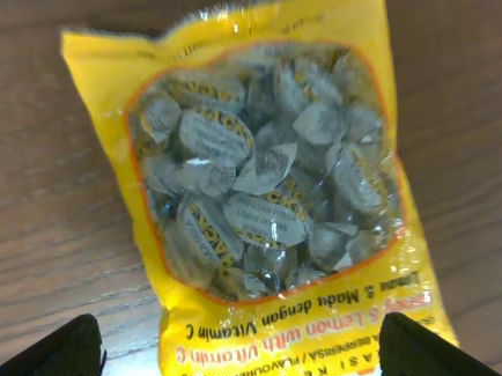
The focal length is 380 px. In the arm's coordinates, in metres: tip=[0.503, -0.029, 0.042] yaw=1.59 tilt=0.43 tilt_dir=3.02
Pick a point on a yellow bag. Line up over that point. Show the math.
Yellow bag: at (287, 256)
Spot straight below the gripper: (230, 316)
Offset right in the picture ~ 0.017 m
Offset up in the picture ~ 0.019 m
Picture right, in the arm's axes = (cos(yaw), sin(yaw)) = (cos(1.59), sin(1.59)) = (-0.019, 1.000)
Picture up, in the arm's axes = (-sin(yaw), cos(yaw)) = (-1.000, -0.019)
Move = offset right * picture right + offset up * picture up = 0.017 * (-0.019, 1.000) + 0.019 * (-1.000, -0.019) = (-0.019, 0.017) m
Target = tip + move = (0.503, -0.029) + (-0.019, 0.017) = (0.484, -0.012) m
Distance to move = sqrt((-0.019)**2 + 0.017**2) = 0.025 m
Lined up before moving (within 0.02 m)? 0.025 >= 0.02, so no
